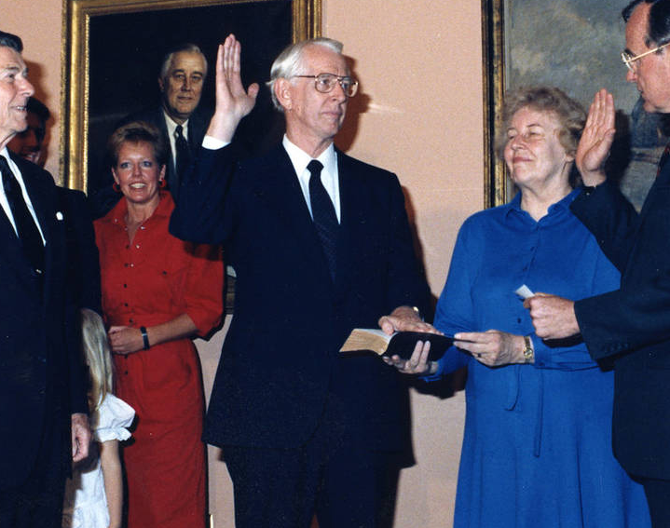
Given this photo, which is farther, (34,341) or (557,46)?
(557,46)

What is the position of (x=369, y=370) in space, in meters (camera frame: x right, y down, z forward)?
(0.10, 0.32, 2.87)

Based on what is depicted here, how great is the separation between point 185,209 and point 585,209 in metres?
1.17

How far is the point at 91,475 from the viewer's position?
334 cm

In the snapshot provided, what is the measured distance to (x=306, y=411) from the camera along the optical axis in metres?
2.77

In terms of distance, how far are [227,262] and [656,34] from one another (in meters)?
2.07

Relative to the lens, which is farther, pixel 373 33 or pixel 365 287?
pixel 373 33

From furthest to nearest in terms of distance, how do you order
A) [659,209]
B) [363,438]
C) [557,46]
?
[557,46], [363,438], [659,209]

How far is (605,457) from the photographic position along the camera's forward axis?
268cm

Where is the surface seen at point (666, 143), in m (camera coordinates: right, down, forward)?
(1.26, -0.46, 3.62)

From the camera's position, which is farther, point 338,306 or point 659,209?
point 338,306

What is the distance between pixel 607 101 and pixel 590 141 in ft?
0.43

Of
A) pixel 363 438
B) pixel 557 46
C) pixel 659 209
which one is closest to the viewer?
pixel 659 209

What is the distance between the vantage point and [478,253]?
3.02 metres

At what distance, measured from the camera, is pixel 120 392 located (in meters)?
3.70

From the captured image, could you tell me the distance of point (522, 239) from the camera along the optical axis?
295 cm

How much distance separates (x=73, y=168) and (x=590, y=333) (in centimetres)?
265

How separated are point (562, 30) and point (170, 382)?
207 cm

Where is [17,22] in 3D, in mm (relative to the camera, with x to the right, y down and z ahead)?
(-1475, -1120, 4384)

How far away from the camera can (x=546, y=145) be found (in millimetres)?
3007

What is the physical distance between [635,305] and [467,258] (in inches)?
31.2

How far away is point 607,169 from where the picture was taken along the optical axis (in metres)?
3.68

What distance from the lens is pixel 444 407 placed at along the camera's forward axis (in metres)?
3.83
